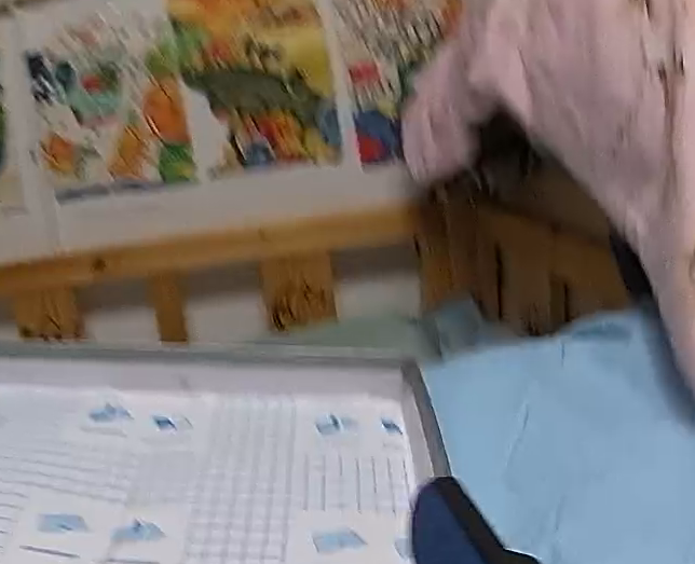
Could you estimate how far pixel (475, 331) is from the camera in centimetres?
107.6 cm
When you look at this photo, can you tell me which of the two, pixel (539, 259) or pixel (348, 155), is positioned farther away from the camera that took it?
pixel (348, 155)
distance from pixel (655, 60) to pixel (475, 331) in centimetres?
69.7 cm
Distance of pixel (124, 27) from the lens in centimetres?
105.0 cm
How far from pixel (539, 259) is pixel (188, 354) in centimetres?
55.7 cm
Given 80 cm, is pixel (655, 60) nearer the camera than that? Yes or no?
yes
